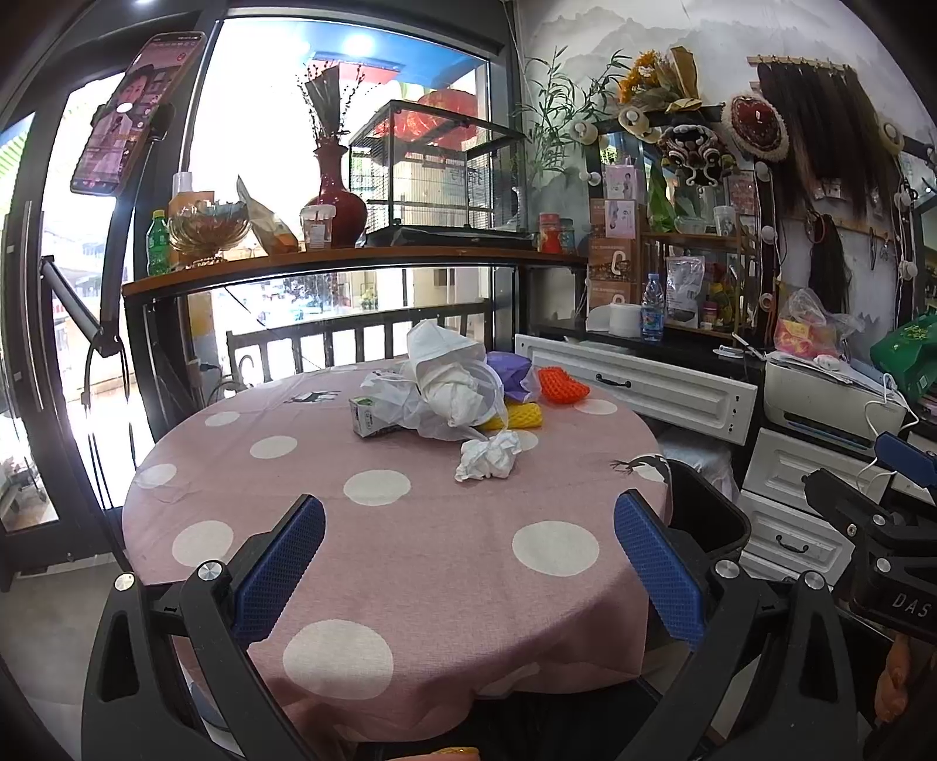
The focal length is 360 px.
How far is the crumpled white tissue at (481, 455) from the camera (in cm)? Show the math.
Actual size ≈ 6.1 cm
Endpoints: (461, 457), (518, 453)
Size in pixels = √((518 - 461)² + (457 - 453)²) = 57 px
Distance = focal length × actual size / size in pixels = 360 × 6.1 / 57 = 38.5 cm
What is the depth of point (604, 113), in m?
1.07
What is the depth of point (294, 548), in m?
0.09
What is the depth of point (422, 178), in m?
1.31
